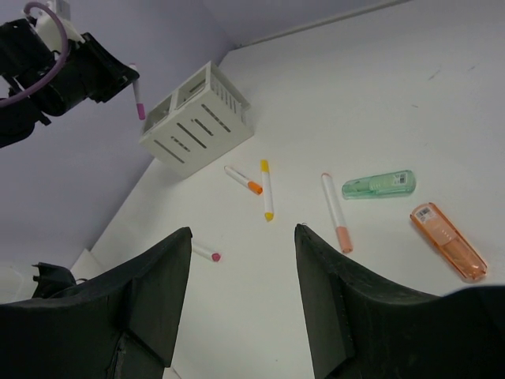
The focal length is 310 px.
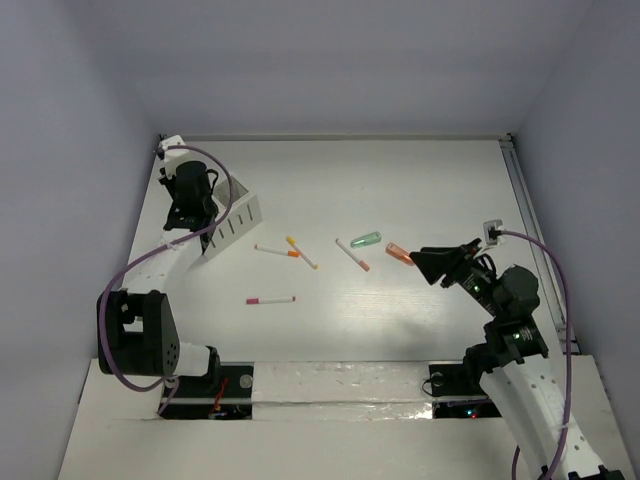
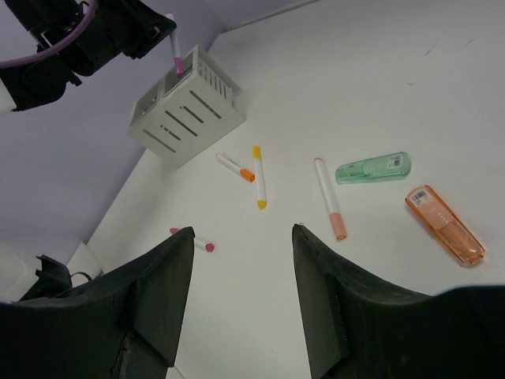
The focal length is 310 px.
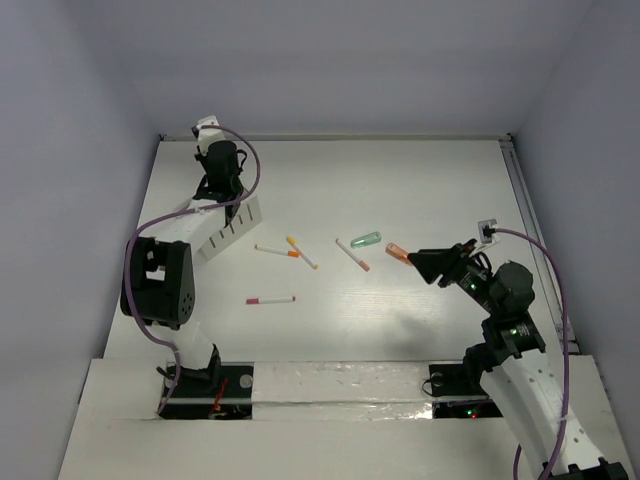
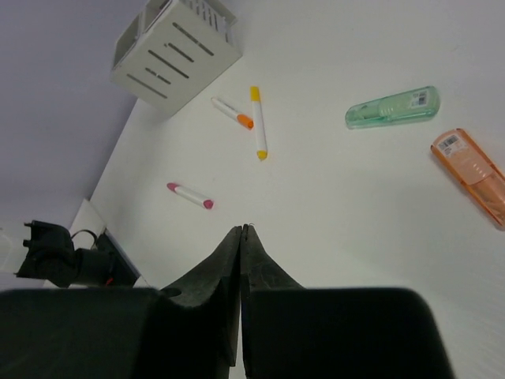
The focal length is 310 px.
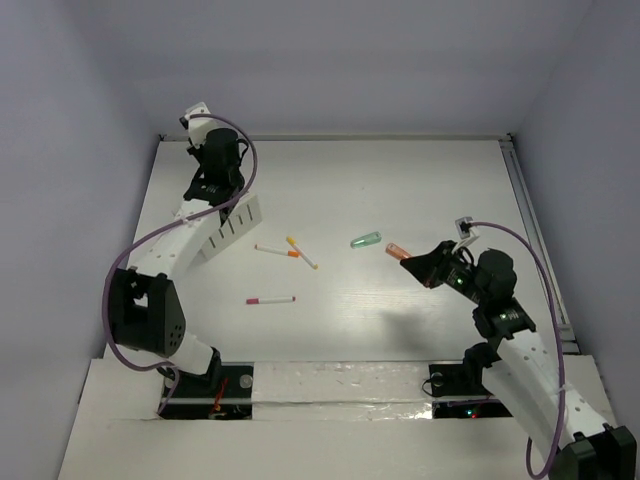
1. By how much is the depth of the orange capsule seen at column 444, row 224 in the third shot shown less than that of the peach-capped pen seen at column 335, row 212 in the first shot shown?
11.3 centimetres
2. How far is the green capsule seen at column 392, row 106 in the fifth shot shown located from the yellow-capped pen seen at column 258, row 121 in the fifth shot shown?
17.8 centimetres
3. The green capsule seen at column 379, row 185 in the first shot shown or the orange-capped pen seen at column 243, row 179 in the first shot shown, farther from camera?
the orange-capped pen
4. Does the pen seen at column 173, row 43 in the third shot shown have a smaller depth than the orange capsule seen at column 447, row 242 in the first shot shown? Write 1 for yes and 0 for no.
0
